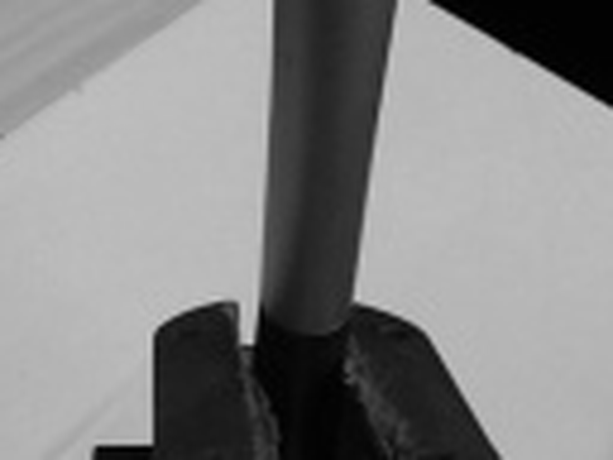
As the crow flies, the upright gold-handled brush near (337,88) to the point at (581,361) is thirty-five centimetres.
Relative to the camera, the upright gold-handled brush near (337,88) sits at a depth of eight centimetres.
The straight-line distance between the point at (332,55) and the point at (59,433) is twenty-six centimetres.
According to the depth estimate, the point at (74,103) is forty-two centimetres from the camera.
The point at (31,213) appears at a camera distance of thirty-eight centimetres.
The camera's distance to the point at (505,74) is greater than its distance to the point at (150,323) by eighteen centimetres.
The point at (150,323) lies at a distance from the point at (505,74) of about twenty-six centimetres.
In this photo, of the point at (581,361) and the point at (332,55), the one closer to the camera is the point at (332,55).
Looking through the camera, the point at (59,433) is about thirty-two centimetres away.
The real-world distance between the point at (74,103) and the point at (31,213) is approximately seven centimetres.
